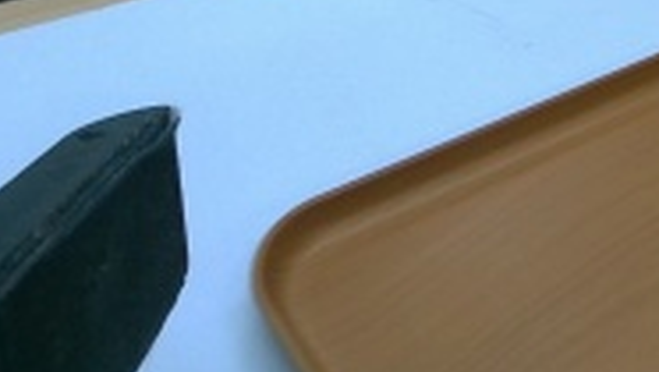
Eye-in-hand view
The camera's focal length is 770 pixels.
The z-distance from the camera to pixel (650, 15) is 35 centimeters.
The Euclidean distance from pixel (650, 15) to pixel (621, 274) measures 18 centimeters.
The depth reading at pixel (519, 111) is 28 centimeters.
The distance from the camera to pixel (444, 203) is 26 centimeters.
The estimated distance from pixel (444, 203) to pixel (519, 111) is 5 centimeters.
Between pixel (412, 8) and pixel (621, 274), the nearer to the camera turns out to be pixel (621, 274).
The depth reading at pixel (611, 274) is 23 centimeters.
